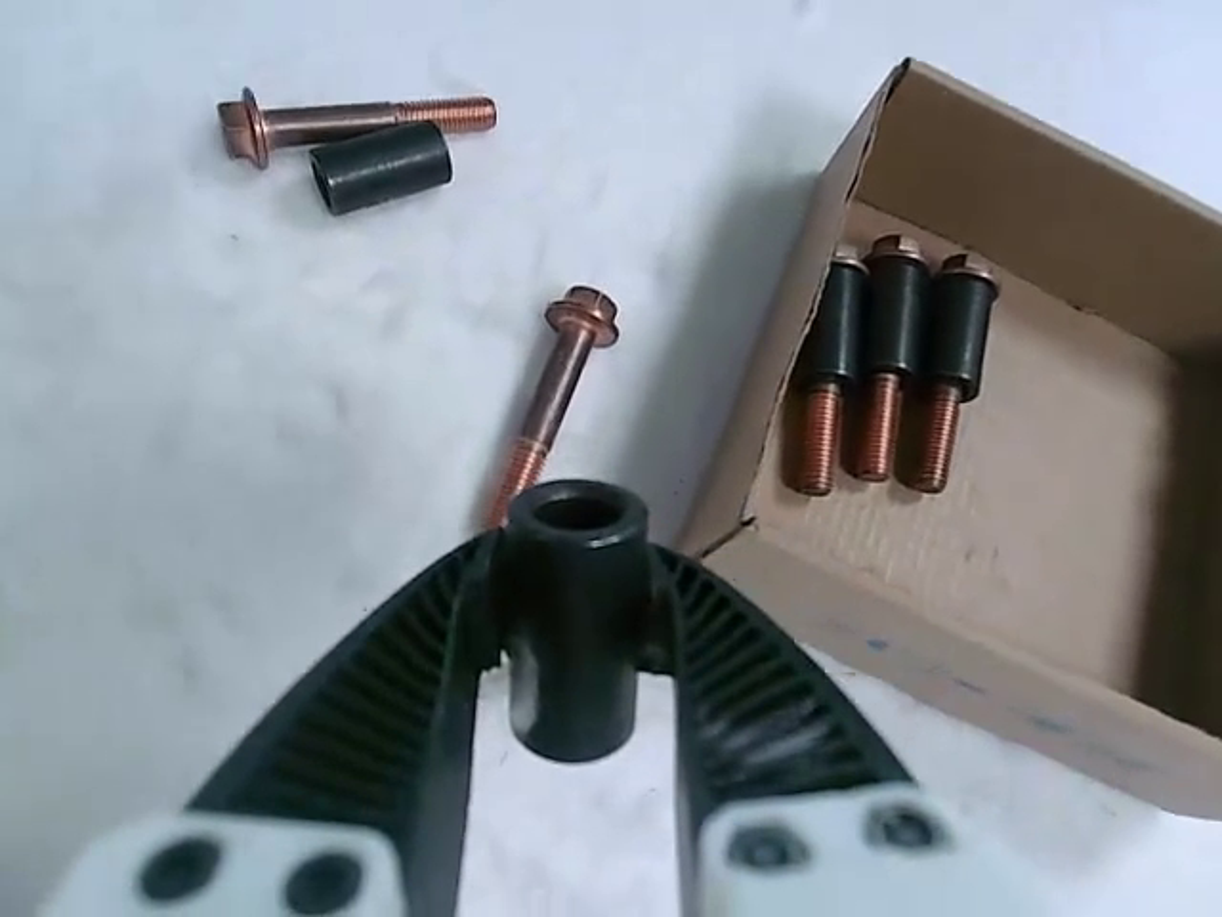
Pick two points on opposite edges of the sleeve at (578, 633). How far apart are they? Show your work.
Actual span ≈ 4.1 cm
Edge pixels: (561, 479), (593, 760)
Apparent span = √((593 - 561)² + (760 - 479)²) = 283 px
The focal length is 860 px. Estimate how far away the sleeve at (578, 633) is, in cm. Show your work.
Depth = focal length · actual span / apparent span = 860 · 4.1 / 283 = 12.5 cm
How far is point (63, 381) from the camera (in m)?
0.200
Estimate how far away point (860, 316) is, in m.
0.235
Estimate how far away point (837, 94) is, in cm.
29.0
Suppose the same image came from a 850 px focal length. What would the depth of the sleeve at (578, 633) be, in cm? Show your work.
Depth = focal length · actual span / apparent span = 850 · 4.1 / 283 = 12.3 cm
